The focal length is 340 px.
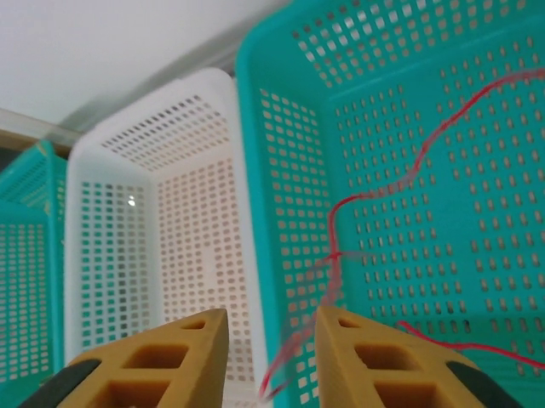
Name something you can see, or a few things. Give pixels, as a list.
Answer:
- blurred red cable (335,274)

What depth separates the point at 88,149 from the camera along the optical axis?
412 mm

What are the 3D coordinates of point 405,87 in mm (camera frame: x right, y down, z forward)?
(125, -106, 309)

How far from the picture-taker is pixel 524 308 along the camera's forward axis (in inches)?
9.64

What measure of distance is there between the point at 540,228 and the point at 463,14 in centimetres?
17.5

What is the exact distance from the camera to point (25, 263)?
1.901 feet

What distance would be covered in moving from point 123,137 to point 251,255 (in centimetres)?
24.2

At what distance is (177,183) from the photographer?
17.82 inches

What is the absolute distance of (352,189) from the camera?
32.4cm

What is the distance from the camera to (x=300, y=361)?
9.61 inches

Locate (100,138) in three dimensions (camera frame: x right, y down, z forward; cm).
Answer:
(-20.2, -7.6, 39.8)

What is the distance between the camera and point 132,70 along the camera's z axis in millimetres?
473

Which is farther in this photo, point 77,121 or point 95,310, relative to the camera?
point 77,121

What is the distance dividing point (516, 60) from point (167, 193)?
1.321ft

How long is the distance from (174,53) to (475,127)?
0.37 m

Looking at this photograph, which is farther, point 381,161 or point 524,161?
point 381,161

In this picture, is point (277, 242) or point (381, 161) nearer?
point (277, 242)

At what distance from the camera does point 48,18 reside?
0.36 metres
